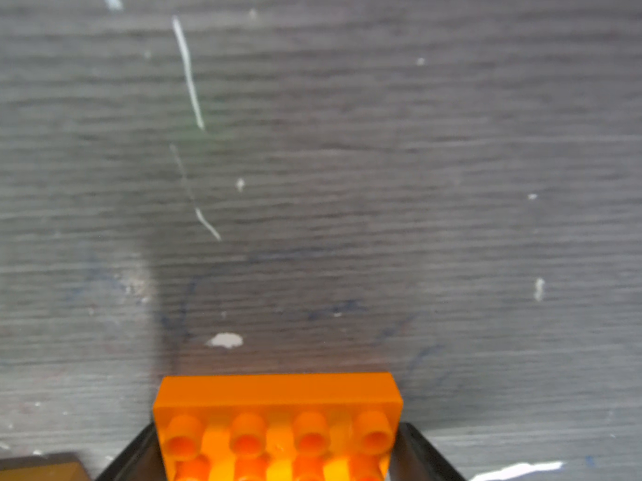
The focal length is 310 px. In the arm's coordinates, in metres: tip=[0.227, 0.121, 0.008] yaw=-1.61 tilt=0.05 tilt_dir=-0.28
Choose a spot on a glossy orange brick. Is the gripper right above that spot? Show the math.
Glossy orange brick: at (275, 393)
Spot straight below the gripper: (291, 437)
Offset right in the image ≈ -0.005 m
Offset up in the image ≈ 0.023 m
Image right, in the arm's axes = (cos(yaw), sin(yaw)) = (cos(-1.61), sin(-1.61)) = (-0.039, -0.999)
Image up, in the arm's axes = (-sin(yaw), cos(yaw)) = (0.999, -0.039)
Move = offset right · image right + offset up · image up = -0.005 · (-0.039, -0.999) + 0.023 · (0.999, -0.039) = (0.023, 0.004) m
Target = tip + move = (0.227, 0.121) + (0.023, 0.004) = (0.250, 0.125) m
Length of the move = √(0.023² + 0.004²) = 0.023 m
Lined up (within 0.02 m)? 0.023 ≥ 0.02, so no
